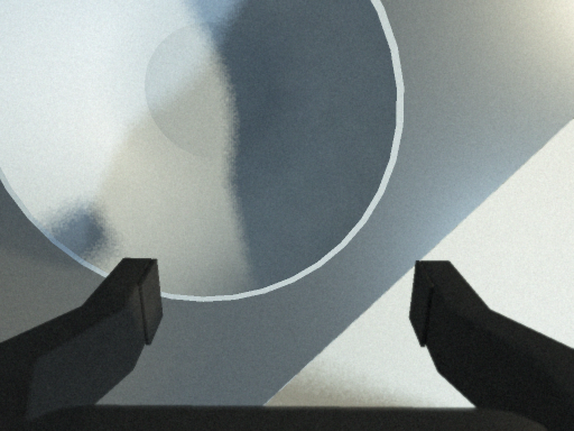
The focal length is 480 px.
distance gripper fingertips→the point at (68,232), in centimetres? approx 14.7 centimetres
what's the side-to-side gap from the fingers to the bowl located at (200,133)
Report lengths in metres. 0.050 metres to the left, roughly.
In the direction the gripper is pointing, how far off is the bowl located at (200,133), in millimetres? Roughly 149 millimetres.
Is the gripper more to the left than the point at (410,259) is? Yes.
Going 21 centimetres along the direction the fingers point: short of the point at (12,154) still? No.
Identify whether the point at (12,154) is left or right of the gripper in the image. Left, as far as I can tell.
